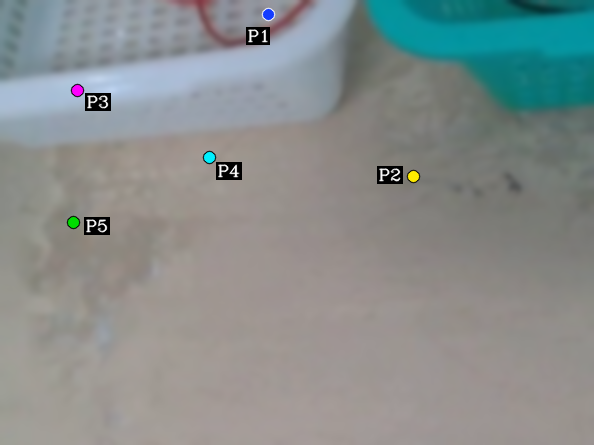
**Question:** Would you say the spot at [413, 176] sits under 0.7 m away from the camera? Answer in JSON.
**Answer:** {"result": true}

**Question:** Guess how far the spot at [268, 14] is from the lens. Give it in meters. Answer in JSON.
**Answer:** {"result_m": 0.421}

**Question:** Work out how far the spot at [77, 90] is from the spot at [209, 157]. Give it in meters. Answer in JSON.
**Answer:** {"result_m": 0.108}

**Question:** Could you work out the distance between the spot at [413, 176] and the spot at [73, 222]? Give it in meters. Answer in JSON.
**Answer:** {"result_m": 0.189}

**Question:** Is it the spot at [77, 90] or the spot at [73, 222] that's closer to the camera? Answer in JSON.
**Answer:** {"result": "spot at [77, 90]"}

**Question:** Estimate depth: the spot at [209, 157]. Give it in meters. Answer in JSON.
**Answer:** {"result_m": 0.407}

